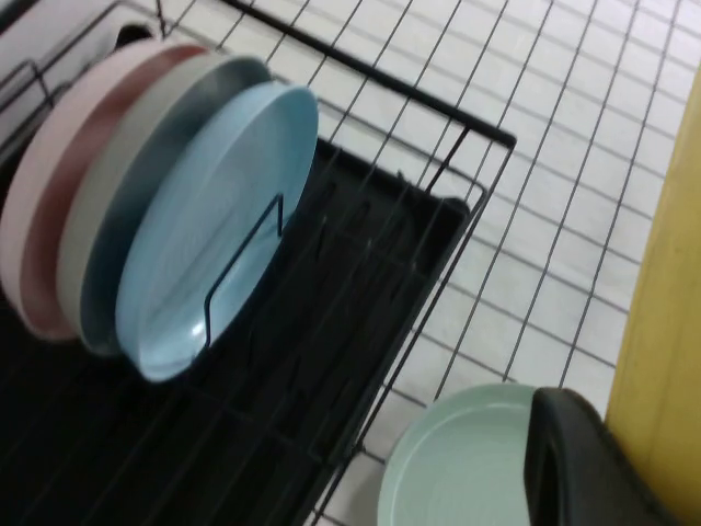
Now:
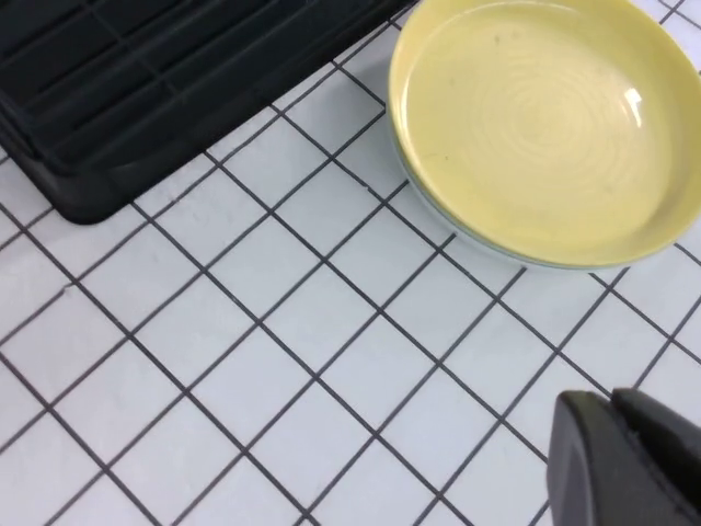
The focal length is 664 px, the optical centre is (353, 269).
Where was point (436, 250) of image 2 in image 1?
out of view
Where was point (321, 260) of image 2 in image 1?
out of view
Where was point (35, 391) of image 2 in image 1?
out of view
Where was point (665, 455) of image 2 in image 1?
on the gripper
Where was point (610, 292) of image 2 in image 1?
out of view
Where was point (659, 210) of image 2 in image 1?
out of view
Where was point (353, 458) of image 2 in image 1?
out of view
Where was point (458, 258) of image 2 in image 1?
out of view
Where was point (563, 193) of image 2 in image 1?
out of view
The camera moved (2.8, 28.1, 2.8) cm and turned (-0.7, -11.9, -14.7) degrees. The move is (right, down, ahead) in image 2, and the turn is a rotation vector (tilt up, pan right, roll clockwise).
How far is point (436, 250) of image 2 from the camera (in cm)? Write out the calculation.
Match in image 1: out of view, so can't triangulate
Depth by eye ≈ 41.3 cm
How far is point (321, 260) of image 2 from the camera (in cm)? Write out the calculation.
Match in image 1: out of view, so can't triangulate
Depth by eye ≈ 40.3 cm
